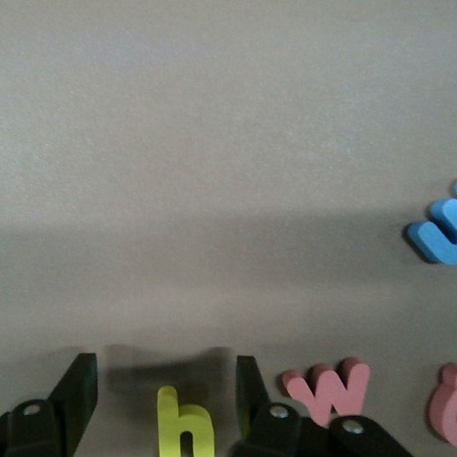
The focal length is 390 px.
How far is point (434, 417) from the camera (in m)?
0.172
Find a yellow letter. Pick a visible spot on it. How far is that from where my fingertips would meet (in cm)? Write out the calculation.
Where the fingertips would meet: pixel (165, 385), depth ≈ 16.4 cm
Yellow letter: pixel (177, 420), depth ≈ 16.1 cm
Forward = object depth − fingertip depth = 16.1 − 16.4 = -0.3 cm
Right of the fingertips ≈ 0.5 cm
Down from the fingertips ≈ 1.3 cm
Total distance = √(forward² + right² + down²) = √((-0.3)² + 0.5² + 1.3²) = 1.4 cm
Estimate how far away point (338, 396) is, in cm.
16.4
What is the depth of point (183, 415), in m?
0.161
